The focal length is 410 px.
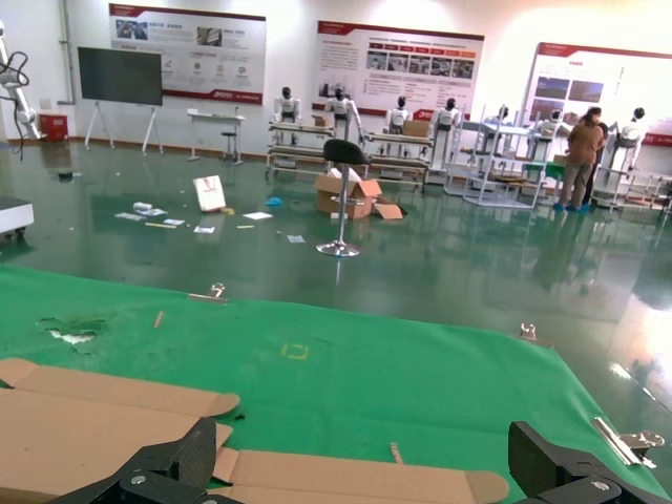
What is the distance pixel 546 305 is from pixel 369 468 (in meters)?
2.59

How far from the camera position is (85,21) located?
549.2 cm

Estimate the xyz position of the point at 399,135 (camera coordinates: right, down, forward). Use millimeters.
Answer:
(801, -1554, 5381)

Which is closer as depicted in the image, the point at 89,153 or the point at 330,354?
the point at 330,354

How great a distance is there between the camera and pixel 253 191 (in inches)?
182.60

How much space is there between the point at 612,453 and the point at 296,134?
5.35m

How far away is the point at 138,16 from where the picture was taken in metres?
5.39

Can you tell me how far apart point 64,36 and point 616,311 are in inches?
276.76

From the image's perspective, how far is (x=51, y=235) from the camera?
9.806ft

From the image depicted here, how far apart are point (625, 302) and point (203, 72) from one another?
5.50m

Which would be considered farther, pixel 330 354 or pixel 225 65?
pixel 225 65

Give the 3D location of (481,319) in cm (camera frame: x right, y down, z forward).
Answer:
(84.3, 38.3, 241.8)

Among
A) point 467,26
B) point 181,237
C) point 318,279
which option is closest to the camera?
point 318,279

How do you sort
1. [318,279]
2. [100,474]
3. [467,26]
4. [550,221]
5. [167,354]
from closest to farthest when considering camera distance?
1. [100,474]
2. [167,354]
3. [318,279]
4. [550,221]
5. [467,26]

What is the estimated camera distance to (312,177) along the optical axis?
5442mm

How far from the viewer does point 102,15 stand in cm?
545.9

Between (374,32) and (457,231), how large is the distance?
3.14m

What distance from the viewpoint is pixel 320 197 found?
429.0 centimetres

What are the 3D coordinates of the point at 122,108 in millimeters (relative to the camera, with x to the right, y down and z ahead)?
(-3102, -2099, 5858)

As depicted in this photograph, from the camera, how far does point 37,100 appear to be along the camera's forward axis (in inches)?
219.05

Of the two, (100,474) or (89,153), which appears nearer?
(100,474)

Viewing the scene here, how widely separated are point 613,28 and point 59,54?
7341 mm

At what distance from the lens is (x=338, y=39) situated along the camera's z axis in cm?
543.4
